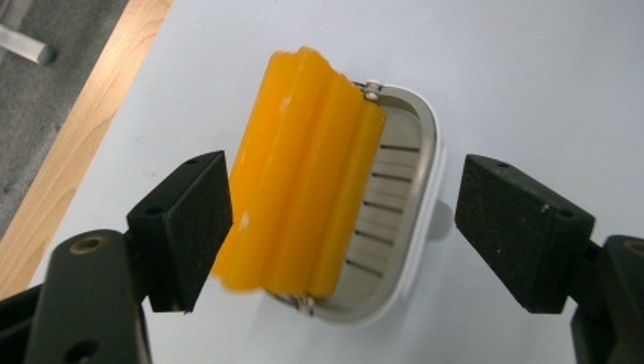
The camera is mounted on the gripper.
Locate the slotted metal insert and estimate the distance from the camera (mm). (Use "none" if it's out of view.)
(x=395, y=188), 204 millimeters
Find an orange ridged block. Give the pixel, then the depth in mm. (Use "none" if it's out of view.)
(x=307, y=178), 178 millimeters
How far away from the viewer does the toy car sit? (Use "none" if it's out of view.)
none
